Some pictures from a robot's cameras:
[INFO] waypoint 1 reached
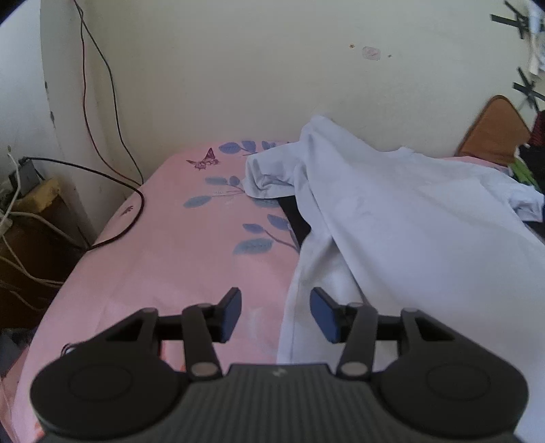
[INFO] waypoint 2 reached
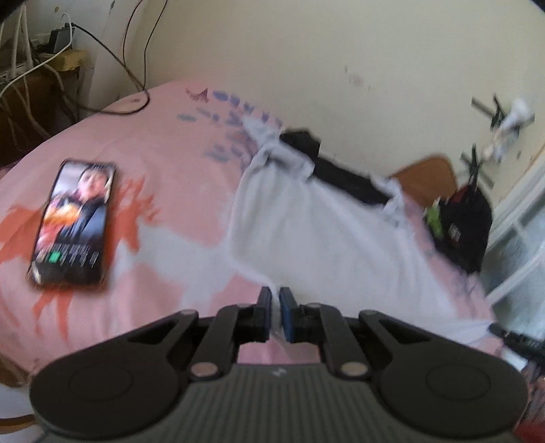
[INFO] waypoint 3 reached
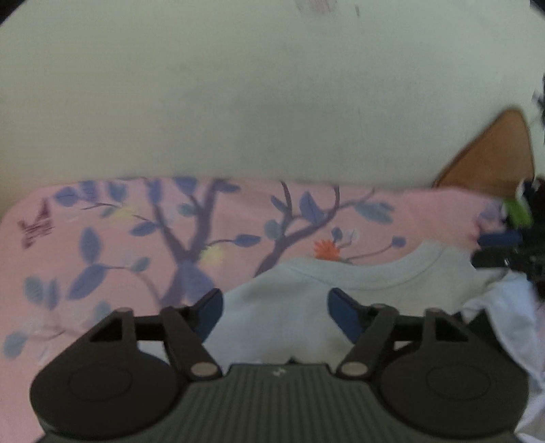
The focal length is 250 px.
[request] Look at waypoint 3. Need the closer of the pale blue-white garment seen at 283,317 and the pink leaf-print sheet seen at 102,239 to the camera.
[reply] pale blue-white garment
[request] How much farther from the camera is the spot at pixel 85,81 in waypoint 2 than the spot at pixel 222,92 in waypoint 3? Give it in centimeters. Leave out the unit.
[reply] 18.3
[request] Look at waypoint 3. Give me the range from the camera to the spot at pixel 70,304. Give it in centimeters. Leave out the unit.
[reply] 15.9
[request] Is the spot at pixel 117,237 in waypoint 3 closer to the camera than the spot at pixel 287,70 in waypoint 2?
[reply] yes
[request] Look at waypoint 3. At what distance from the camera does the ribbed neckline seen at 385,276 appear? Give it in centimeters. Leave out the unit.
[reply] 19.2
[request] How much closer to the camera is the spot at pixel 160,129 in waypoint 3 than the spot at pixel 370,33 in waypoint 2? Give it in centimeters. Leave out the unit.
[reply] 21.4
